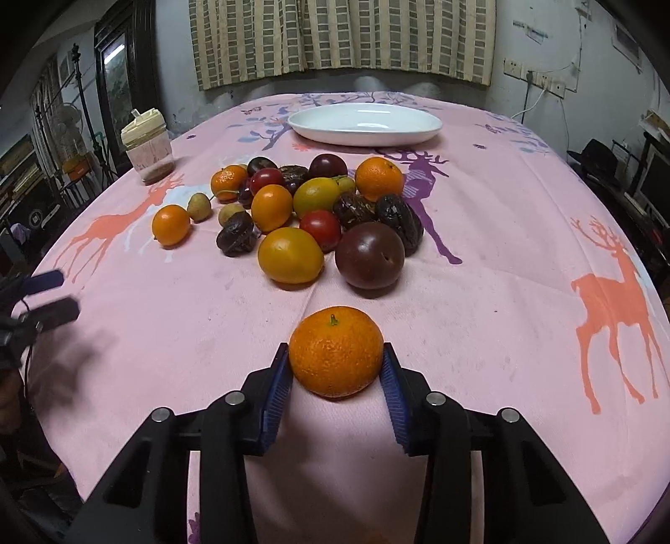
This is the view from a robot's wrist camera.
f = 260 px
**Question:** If you slide a sheet of paper up over the printed photo from its bottom edge, which of the mandarin near [336, 356] or the smooth dark plum gets hidden first?
**Answer:** The mandarin.

**Question:** Pushing a blind up over this picture from the bottom, which disappears first: the smooth dark plum or the mandarin near [336, 356]?
**Answer:** The mandarin.

